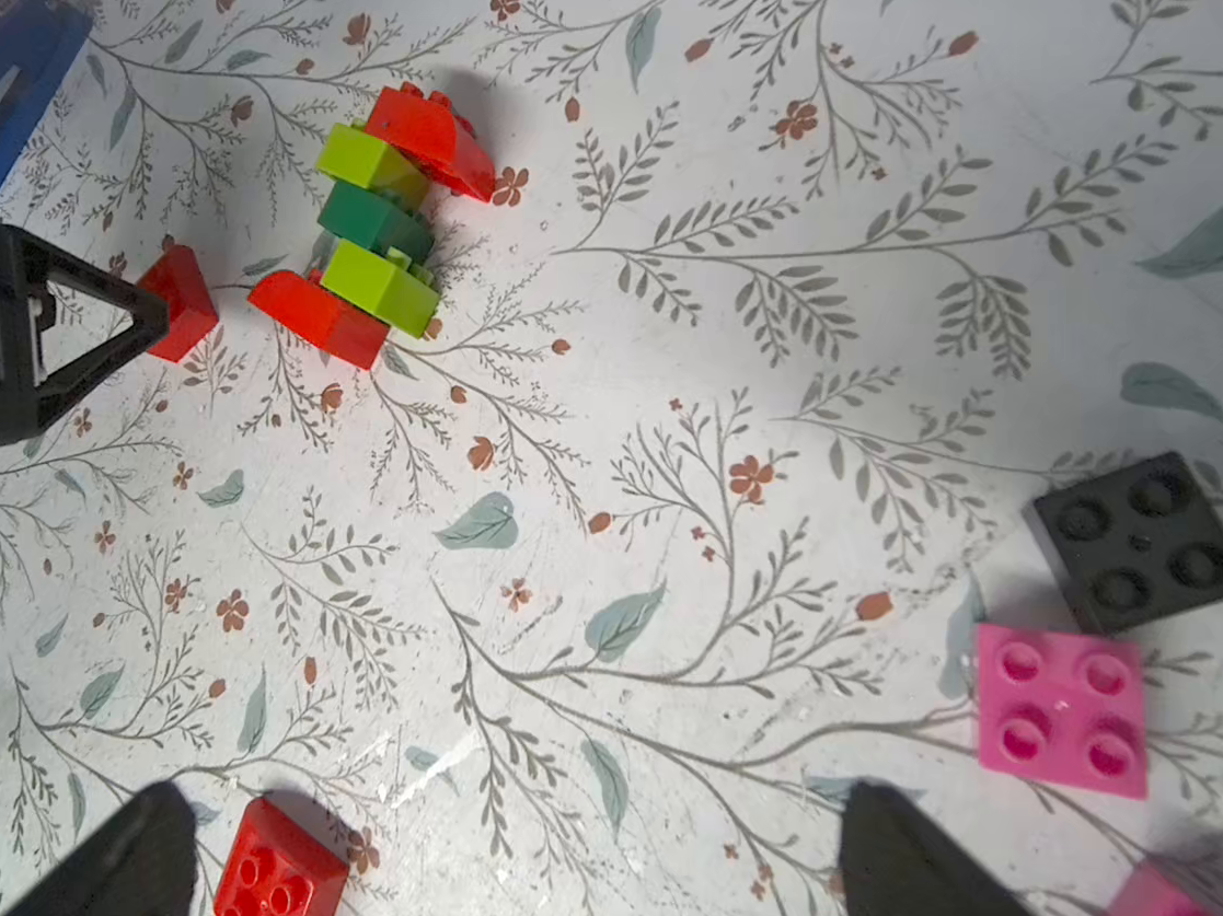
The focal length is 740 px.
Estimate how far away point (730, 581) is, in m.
0.227
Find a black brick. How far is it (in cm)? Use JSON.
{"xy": [1141, 543], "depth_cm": 17.2}
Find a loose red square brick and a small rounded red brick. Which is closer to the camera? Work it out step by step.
Loose red square brick: at (279, 889), depth ≈ 24.6 cm
Small rounded red brick: at (180, 316), depth ≈ 34.2 cm
Depths: 24.6 < 34.2
Closer to the camera: loose red square brick
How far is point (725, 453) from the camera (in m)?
0.236
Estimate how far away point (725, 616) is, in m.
0.226
